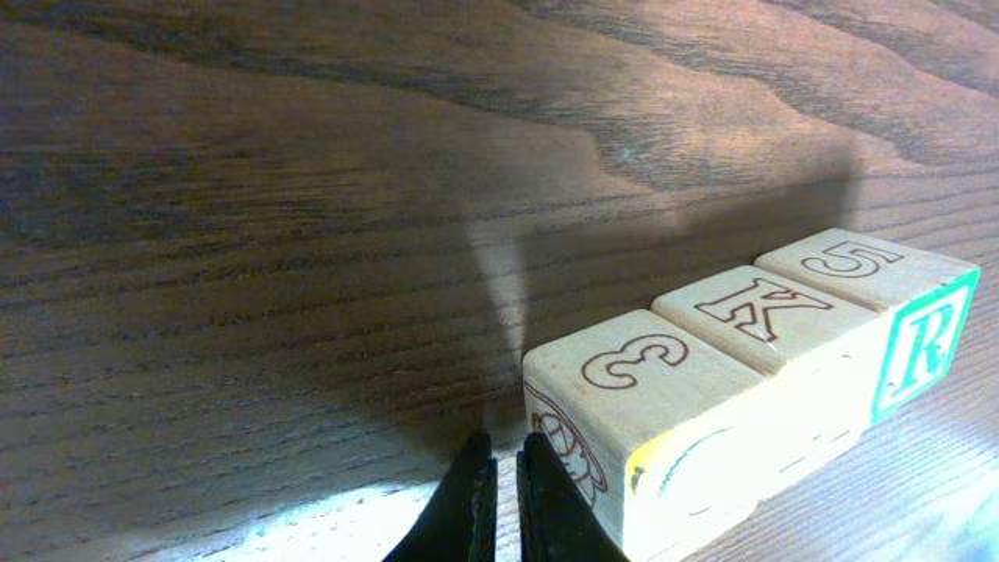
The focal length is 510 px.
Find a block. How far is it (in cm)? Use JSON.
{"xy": [903, 281], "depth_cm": 9.9}
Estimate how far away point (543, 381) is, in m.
0.087
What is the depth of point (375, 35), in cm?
6.5
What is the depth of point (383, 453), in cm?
8.8
